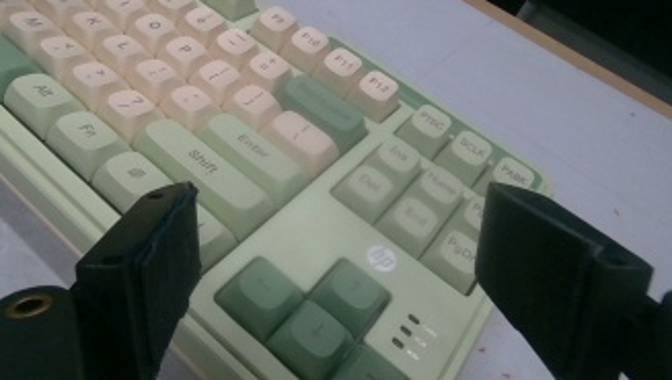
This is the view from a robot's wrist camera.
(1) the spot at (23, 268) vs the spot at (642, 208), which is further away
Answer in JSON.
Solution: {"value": "spot at (642, 208)"}
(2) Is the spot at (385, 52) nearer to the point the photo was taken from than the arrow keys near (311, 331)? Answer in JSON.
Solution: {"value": false}
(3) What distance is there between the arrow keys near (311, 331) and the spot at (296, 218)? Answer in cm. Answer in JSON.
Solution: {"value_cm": 4.2}
